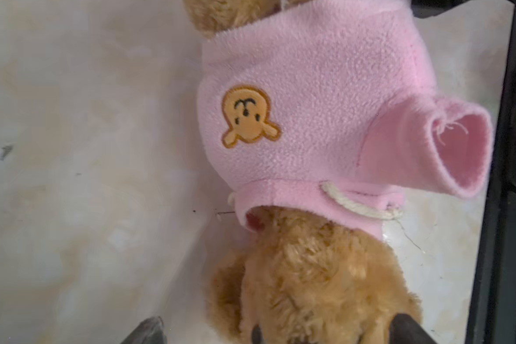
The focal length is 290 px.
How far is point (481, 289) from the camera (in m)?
0.28
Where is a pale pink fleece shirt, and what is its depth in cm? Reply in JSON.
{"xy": [326, 69], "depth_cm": 14.3}
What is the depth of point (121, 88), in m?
0.28
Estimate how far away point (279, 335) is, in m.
0.14
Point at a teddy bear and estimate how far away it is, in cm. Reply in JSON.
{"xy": [329, 126], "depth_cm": 14.7}
